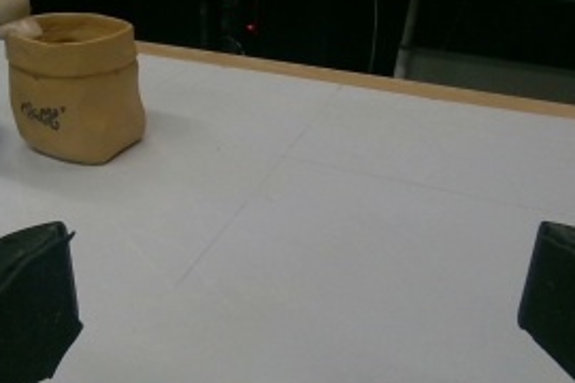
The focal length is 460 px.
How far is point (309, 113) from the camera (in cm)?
36.9
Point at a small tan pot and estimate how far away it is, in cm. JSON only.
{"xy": [73, 67], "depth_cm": 26.0}
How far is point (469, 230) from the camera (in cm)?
24.6
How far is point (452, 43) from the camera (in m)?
1.539
